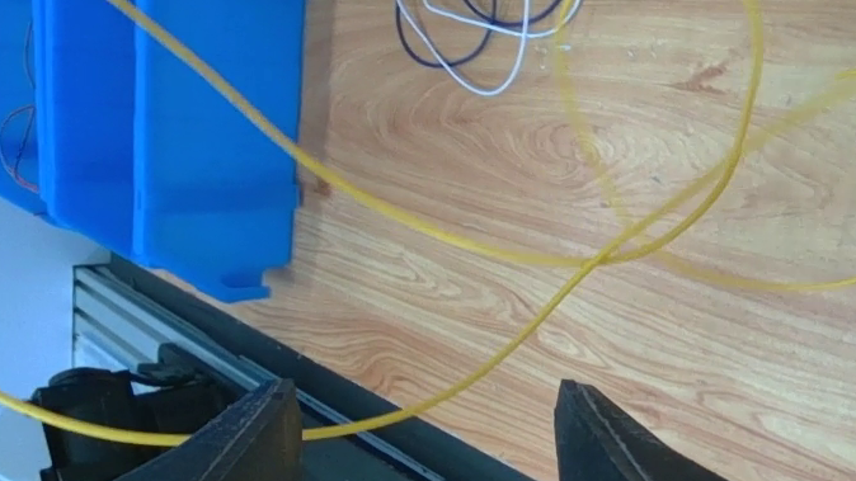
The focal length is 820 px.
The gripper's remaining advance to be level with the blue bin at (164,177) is 27.1 cm.
